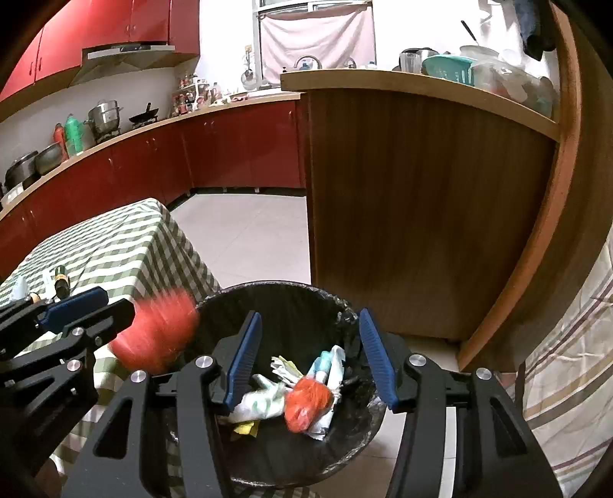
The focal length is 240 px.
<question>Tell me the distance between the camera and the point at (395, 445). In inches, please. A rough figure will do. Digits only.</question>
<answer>19</answer>
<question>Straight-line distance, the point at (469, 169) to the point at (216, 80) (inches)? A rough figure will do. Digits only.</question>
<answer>93</answer>
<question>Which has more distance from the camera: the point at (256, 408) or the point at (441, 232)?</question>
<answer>point at (441, 232)</answer>
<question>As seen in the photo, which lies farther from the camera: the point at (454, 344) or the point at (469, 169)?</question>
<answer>point at (454, 344)</answer>
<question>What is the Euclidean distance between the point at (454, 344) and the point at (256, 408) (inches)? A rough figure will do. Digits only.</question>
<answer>31</answer>
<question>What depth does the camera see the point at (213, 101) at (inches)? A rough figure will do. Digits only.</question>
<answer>66</answer>
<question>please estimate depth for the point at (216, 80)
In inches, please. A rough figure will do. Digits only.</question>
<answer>66</answer>
